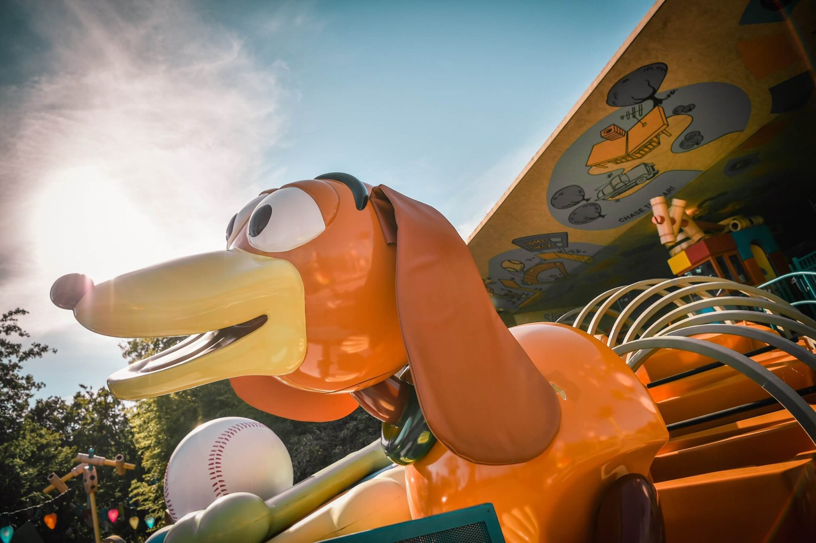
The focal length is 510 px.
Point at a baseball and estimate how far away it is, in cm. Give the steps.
Location: (224, 464)
Edges: (164, 483), (285, 447)
Span in pixels = √((285 − 164)² + (483 − 447)²) = 126 px
True span ≈ 38.0 cm
Depth = focal length × true span ÷ span in pixels = 510 × 38.0 ÷ 126 = 153.8 cm
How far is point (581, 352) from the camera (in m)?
0.875
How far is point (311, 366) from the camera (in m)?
0.796
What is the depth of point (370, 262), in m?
0.812
